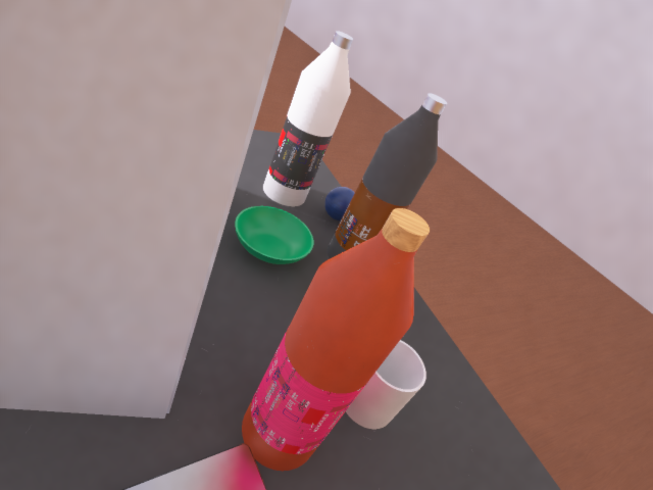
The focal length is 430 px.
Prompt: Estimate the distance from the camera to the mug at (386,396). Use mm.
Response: 490

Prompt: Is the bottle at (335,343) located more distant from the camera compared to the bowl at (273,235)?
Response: no

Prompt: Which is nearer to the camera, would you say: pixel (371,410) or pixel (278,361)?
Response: pixel (278,361)

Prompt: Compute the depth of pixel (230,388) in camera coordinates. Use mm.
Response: 503

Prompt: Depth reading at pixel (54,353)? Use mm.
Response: 361

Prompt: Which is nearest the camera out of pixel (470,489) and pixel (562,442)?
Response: pixel (470,489)

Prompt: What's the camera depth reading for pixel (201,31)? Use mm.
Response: 214

